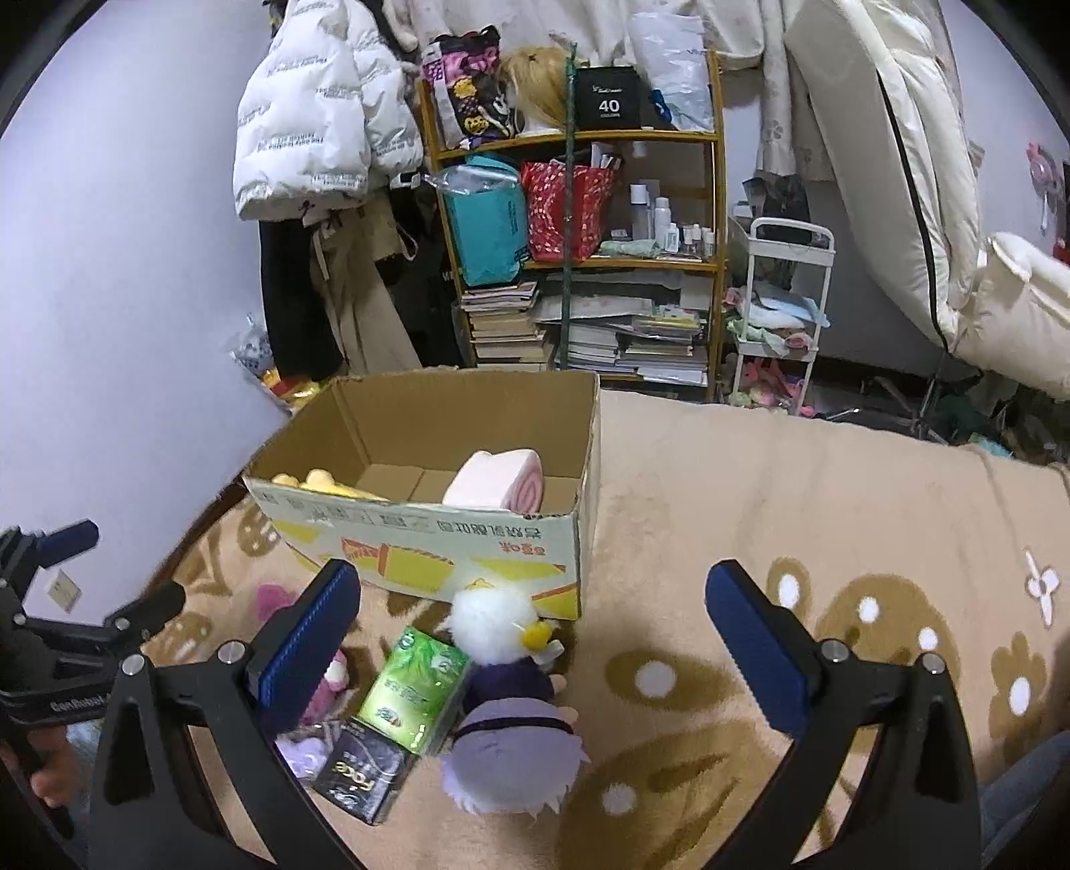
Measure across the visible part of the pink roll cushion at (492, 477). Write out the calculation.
Real span ~ 6.9 cm
Edges: (457, 474), (544, 483)
Span in pixels = sqrt((544 - 457)**2 + (483 - 474)**2) = 87 px
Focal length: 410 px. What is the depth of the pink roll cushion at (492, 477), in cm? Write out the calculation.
Depth = focal length * real span / span in pixels = 410 * 6.9 / 87 = 32.5 cm
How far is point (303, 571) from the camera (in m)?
0.317
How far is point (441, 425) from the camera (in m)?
0.360
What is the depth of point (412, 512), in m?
0.214
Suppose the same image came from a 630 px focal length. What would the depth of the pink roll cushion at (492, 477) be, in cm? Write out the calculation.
Depth = focal length * real span / span in pixels = 630 * 6.9 / 87 = 50.0 cm
